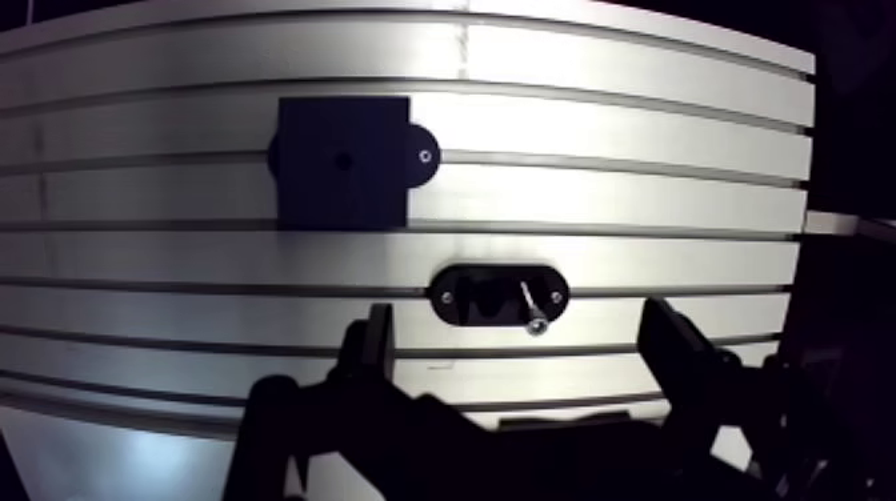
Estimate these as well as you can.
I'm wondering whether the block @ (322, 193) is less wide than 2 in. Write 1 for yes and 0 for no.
0
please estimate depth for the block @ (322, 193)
Roughly 284 mm from the viewpoint.
